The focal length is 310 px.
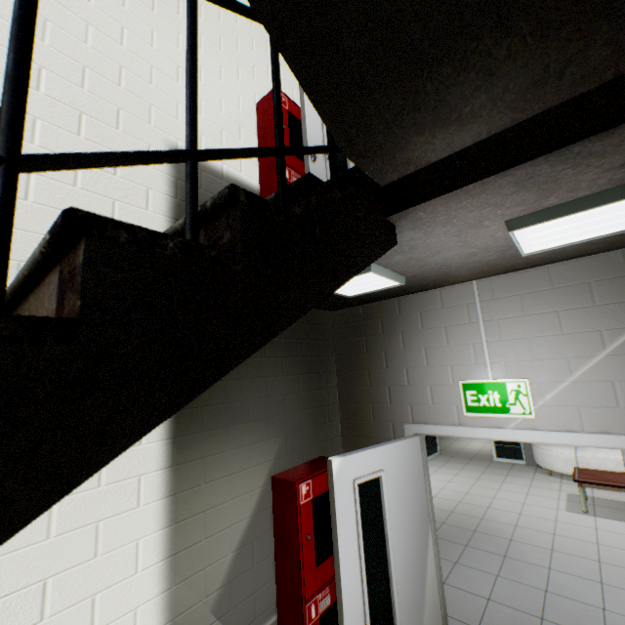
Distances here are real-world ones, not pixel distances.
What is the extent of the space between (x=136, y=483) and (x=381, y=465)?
1.68m

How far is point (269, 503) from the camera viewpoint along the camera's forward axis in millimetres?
2465

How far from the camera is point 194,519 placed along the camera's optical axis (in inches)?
79.1

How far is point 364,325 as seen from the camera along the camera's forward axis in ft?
10.7

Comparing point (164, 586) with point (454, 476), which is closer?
point (164, 586)

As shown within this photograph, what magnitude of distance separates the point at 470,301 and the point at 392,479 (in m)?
1.58

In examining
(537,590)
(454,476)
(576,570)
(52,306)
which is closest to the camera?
(52,306)

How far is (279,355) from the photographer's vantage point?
9.27ft

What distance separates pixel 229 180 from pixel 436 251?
1.87 meters

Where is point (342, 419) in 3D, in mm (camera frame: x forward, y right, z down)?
(3318, 316, 1136)

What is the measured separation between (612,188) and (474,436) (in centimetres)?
192

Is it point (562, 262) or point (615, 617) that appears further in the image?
point (615, 617)

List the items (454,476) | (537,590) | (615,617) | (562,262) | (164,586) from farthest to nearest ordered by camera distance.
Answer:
1. (454,476)
2. (537,590)
3. (615,617)
4. (562,262)
5. (164,586)

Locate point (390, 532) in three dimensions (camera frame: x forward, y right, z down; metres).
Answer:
(2.34, 0.58, 1.65)

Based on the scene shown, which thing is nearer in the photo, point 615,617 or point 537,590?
point 615,617

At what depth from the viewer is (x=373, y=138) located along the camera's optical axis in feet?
3.67

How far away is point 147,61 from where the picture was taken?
2311 millimetres

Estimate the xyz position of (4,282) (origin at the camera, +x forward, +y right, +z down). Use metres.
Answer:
(0.44, -0.44, -0.04)

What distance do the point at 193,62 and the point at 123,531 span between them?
2.17 metres

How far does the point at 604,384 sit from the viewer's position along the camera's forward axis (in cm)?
205

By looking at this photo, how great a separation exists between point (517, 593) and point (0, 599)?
15.8ft

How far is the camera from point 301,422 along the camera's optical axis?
2.89 meters

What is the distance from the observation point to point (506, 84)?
936 mm
